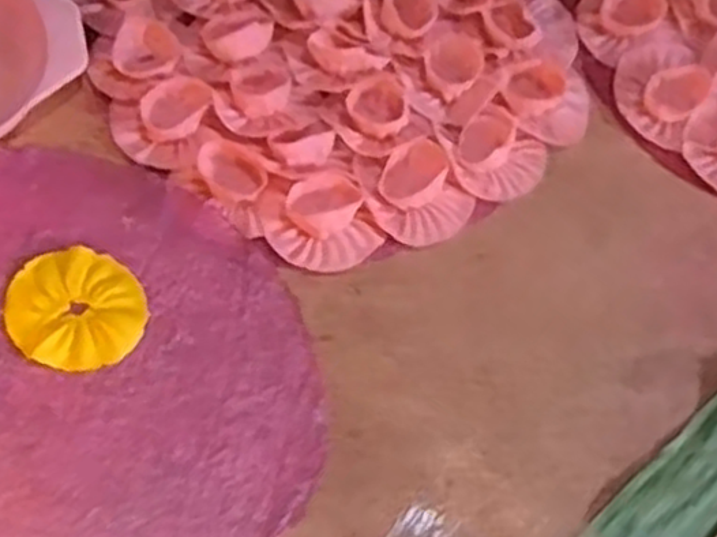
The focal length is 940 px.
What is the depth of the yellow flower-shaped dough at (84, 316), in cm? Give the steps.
Opposite edges: (2, 308), (149, 308)
Real span: about 8.6 cm
Span in pixels = 149 - 2 = 147 px
Distance = focal length * real span / span in pixels = 940 * 8.6 / 147 = 55.0 cm
